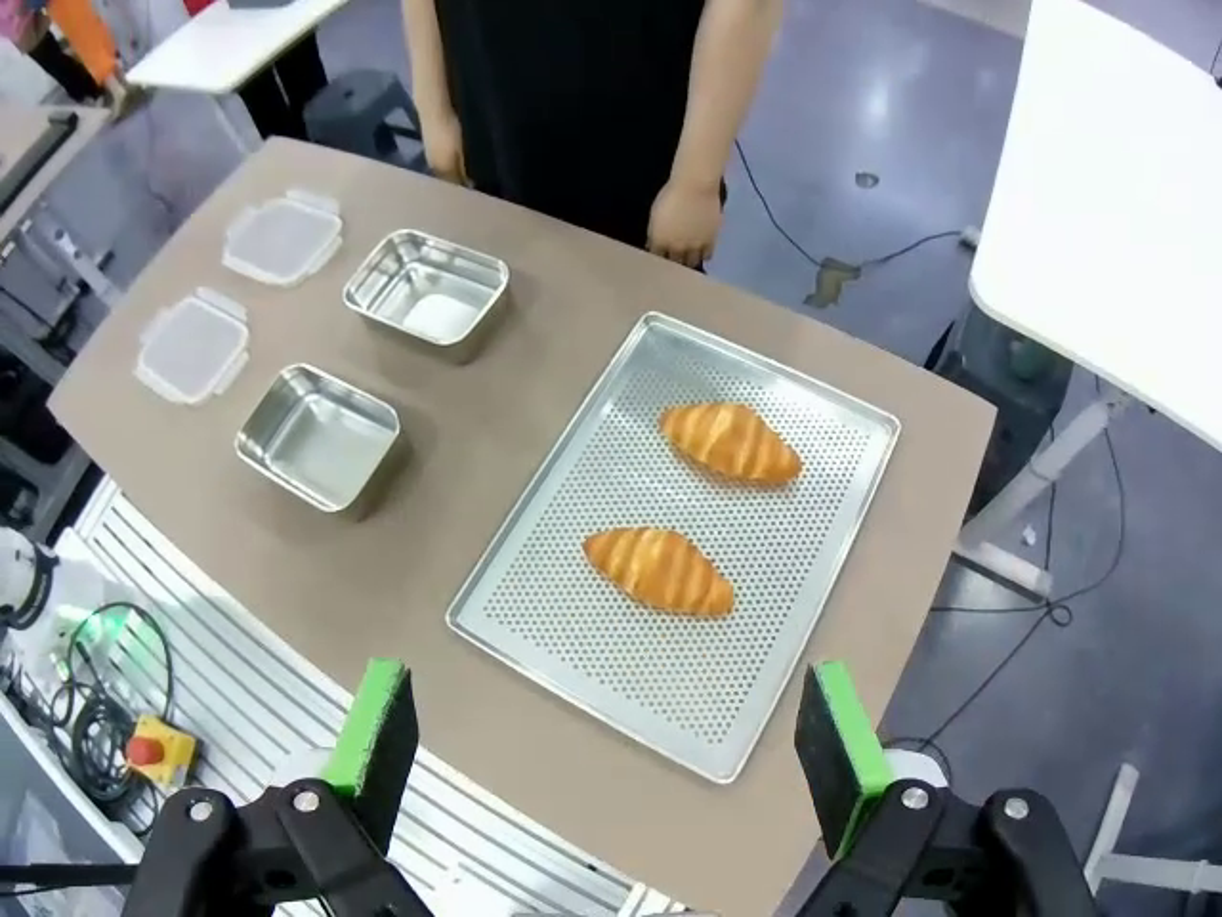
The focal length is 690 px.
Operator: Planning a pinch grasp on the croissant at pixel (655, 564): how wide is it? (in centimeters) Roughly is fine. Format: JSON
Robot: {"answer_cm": 7}
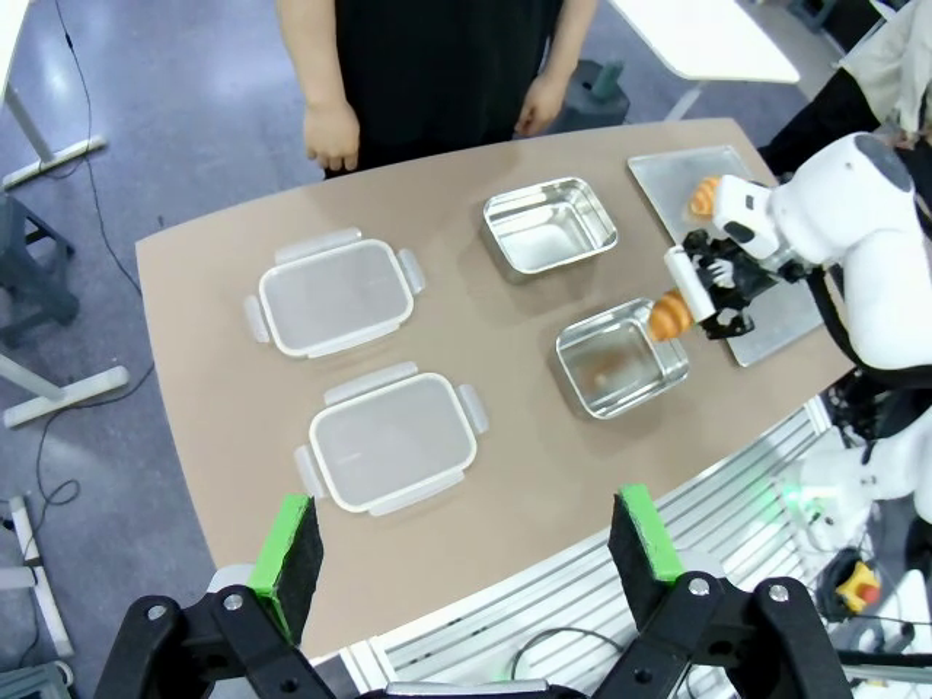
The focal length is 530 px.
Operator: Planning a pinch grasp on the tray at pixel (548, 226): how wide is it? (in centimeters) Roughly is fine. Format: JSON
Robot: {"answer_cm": 12}
